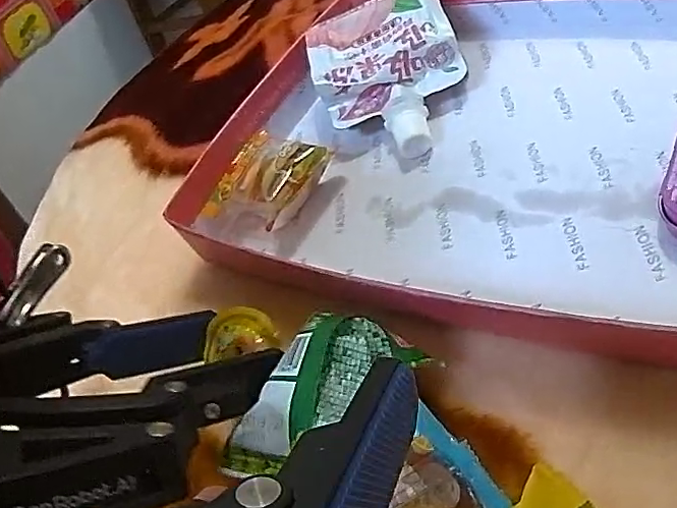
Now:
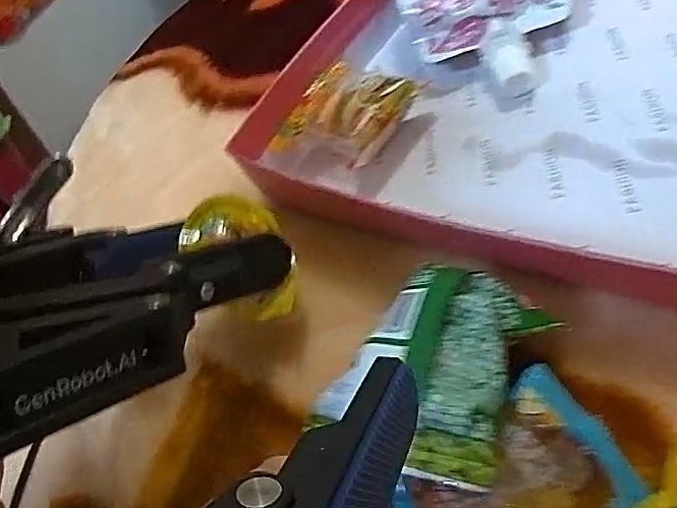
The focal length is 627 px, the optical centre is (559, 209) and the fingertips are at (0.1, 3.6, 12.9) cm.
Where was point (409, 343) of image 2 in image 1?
[297, 379]
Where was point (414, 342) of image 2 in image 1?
[301, 378]
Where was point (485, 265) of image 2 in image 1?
[377, 312]
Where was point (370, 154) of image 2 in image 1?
[286, 216]
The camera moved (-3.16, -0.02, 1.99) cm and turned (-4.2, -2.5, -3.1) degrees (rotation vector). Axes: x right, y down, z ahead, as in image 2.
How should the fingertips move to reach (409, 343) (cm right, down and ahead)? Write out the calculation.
Match in image 1: (297, 379)
Lens distortion: too large to triangulate
Estimated depth ≈ 14.9 cm
Right of the camera ≈ -3.7 cm
Down from the camera ≈ 3.3 cm
From the fingertips = (right, down, depth) - fingertips = (-3.7, 3.3, 14.9) - (0.1, 3.6, 12.9) = (-3.8, -0.3, 2.0) cm
Is that point where the fingertips would close? no
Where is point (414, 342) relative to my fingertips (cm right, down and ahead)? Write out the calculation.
Match in image 1: (301, 378)
Lens distortion: too large to triangulate
Estimated depth ≈ 14.9 cm
Right of the camera ≈ -3.6 cm
Down from the camera ≈ 3.3 cm
From the fingertips = (right, down, depth) - fingertips = (-3.6, 3.3, 14.9) - (0.1, 3.6, 12.9) = (-3.7, -0.3, 2.0) cm
Is that point where the fingertips would close? no
